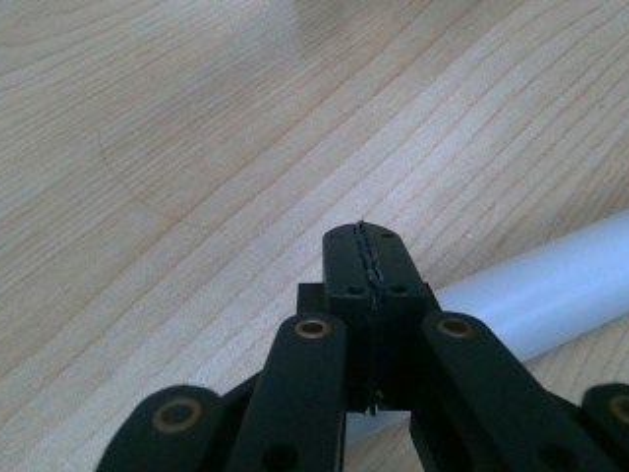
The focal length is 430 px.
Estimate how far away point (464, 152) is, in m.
0.142
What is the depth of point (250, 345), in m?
0.122
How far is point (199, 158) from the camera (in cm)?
14.2
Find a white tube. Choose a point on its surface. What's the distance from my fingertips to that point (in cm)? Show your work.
Where the fingertips would meet: pixel (349, 264), depth: about 11.4 cm
White tube: pixel (551, 294), depth: about 11.0 cm
Forward = object depth - fingertip depth = 11.0 - 11.4 = -0.4 cm
Right of the fingertips: about 5.2 cm
Down from the fingertips: about 0.7 cm
Total distance = sqrt(forward^2 + right^2 + down^2) = sqrt((-0.4)^2 + 5.2^2 + 0.7^2) = 5.3 cm
